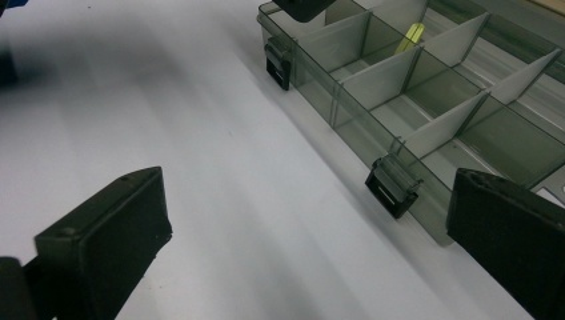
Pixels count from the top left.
1. What is the Euclidean distance between point (196, 94) and point (261, 60) in centimetres?
Somewhere around 6.2 centimeters.
2. Depth to point (196, 94), please. In centimetres, please.
The camera is 22.3 centimeters from point (196, 94).
3. Point (255, 99): how much farther than point (405, 207) in centimetres?
About 7.1 centimeters.
4. depth of point (261, 60)
In centimetres, please.
24.2 centimeters.
5. Camera-to-point (185, 182) range in centimetres?
Point (185, 182) sits about 18.0 centimeters away.
6. From the camera, how far is point (97, 170) in centimetres?
Roughly 18.8 centimeters from the viewpoint.
